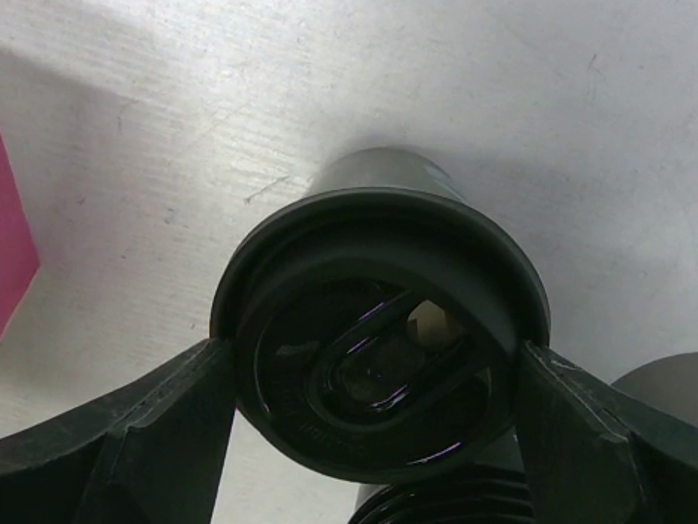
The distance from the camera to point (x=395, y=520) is 17.0 centimetres.
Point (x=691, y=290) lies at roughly 24.8 centimetres from the camera.
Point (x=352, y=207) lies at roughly 13.9 centimetres from the camera.
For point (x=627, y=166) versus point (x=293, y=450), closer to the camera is point (x=293, y=450).
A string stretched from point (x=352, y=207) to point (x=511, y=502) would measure 9.8 centimetres.
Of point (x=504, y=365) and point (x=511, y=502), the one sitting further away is point (x=511, y=502).
